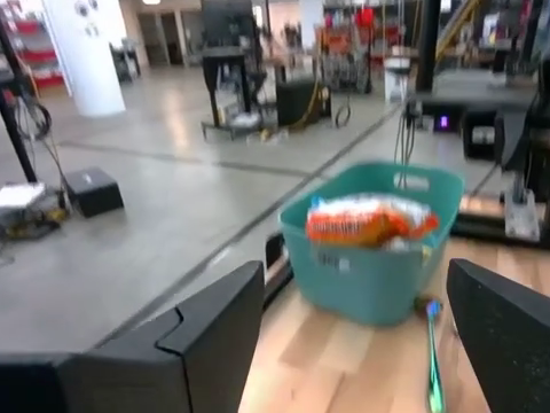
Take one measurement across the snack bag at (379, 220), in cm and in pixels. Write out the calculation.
True span ≈ 14.3 cm
Edge pixels: (307, 220), (437, 220)
Span in the image = 437 − 307 = 130 px
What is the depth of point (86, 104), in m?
5.264
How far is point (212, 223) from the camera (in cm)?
257.7
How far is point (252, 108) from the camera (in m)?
4.796
